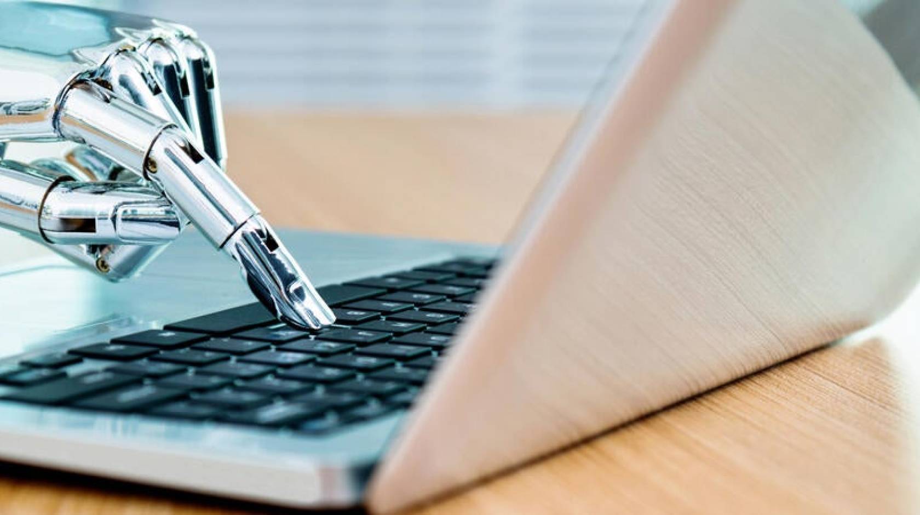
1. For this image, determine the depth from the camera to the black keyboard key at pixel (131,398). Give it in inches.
21.2 inches
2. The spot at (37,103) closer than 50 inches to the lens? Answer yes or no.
yes
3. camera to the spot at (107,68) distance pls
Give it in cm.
68.0 centimetres
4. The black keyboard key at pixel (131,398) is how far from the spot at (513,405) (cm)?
10.0 centimetres
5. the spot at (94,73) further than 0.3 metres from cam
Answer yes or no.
yes
